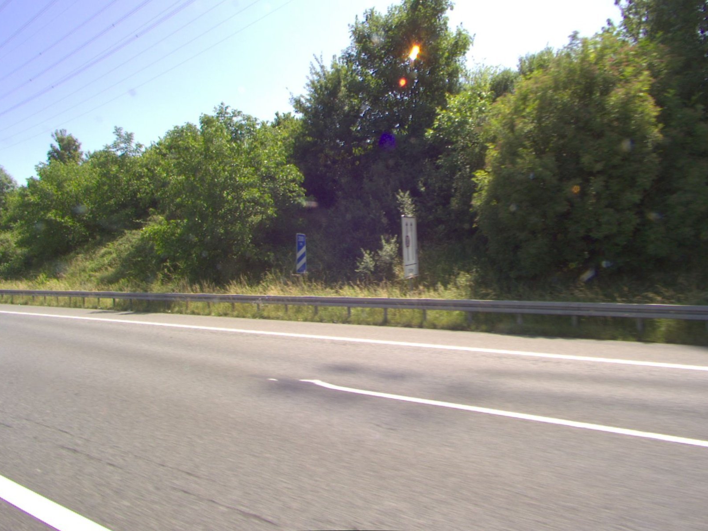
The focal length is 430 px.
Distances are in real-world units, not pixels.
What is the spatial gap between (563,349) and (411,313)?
5.42 metres

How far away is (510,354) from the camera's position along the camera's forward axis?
8317 millimetres

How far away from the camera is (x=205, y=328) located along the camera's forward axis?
12.4 meters

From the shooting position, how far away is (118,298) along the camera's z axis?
849 inches

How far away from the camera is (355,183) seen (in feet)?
83.6

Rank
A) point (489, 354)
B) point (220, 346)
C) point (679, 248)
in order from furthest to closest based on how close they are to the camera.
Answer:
point (679, 248) → point (220, 346) → point (489, 354)

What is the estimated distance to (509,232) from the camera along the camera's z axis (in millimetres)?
15347

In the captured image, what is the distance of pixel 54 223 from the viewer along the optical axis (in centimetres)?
3351

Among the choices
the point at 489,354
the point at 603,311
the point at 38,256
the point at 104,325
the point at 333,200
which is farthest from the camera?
the point at 38,256

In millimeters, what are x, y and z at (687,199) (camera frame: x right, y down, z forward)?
(9590, -1827, 12616)

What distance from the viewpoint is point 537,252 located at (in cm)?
1409

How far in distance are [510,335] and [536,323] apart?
0.98 meters

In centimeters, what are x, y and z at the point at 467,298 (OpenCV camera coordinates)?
(351, 99, 1346)

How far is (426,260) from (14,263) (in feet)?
115

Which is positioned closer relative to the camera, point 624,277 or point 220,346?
point 220,346

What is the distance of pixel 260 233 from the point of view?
22.9 meters

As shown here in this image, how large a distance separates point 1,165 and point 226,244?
4566cm

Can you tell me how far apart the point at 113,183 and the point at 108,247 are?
221 inches

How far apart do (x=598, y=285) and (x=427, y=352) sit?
28.7 feet

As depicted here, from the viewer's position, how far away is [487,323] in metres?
12.2

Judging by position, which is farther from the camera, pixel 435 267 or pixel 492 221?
pixel 435 267

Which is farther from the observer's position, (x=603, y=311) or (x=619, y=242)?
(x=619, y=242)

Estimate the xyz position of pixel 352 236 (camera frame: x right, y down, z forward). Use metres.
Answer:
(-0.10, -1.25, 19.37)
